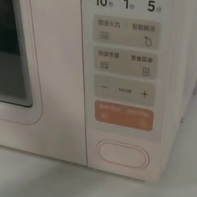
Q1. Do you think pixel (32, 168) or the button at pixel (121, 153) is closer to the camera?
A1. button at pixel (121, 153)

Q2. Pixel (74, 125) farther than pixel (168, 75) by (meters)? Digits only.
A2. 0.062

Q3. Could you estimate how far the orange key at pixel (124, 116) is from the camera (meters)? Digits only.
A3. 0.291

Q4. What depth does the camera see pixel (32, 53) at (meters)? Digits only.
A4. 0.306

Q5. Guess how far pixel (85, 115) is from the lens. Answer in meters. Digits only.
A5. 0.310

Q6. Say the depth of pixel (153, 190). Answer in meters. Digits only.
A6. 0.322

Q7. Pixel (166, 138): more than 0.6 metres from the lens or not? (Y/N)
A7. N

